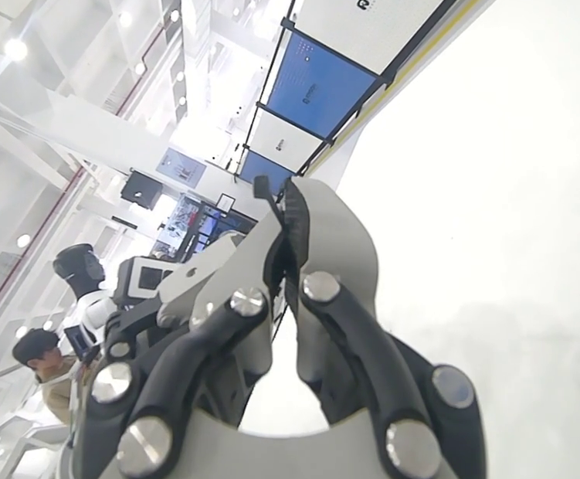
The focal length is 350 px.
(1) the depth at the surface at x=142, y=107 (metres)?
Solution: approx. 4.774 metres
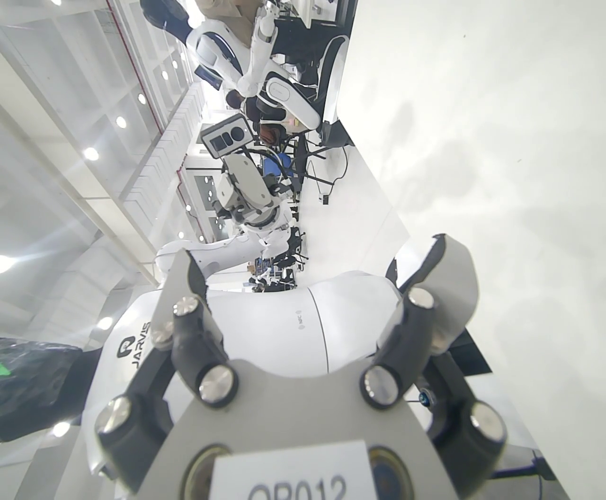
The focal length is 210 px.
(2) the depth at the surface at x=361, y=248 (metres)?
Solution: approx. 1.693 metres
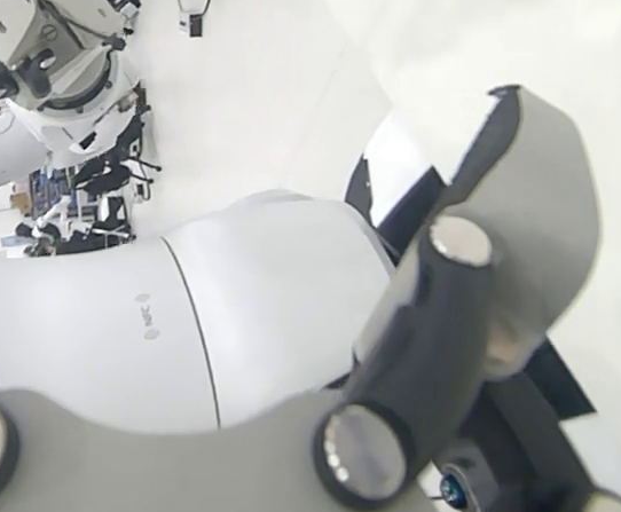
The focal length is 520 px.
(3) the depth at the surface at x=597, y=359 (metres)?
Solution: approx. 0.254 metres
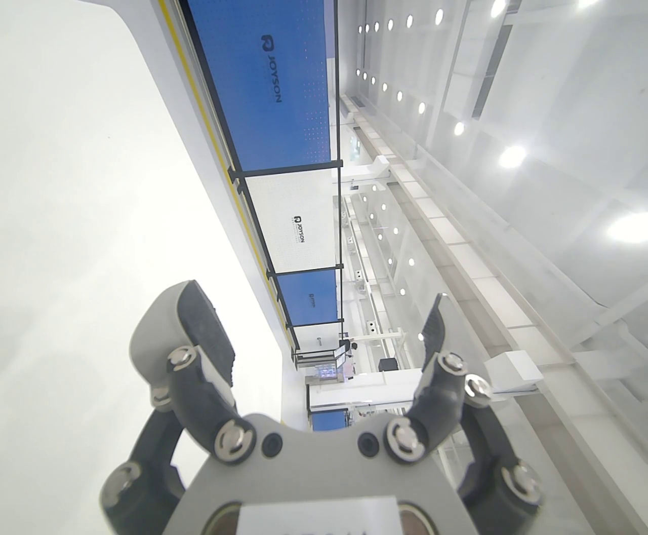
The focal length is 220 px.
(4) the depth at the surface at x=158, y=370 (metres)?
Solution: approx. 0.079 metres
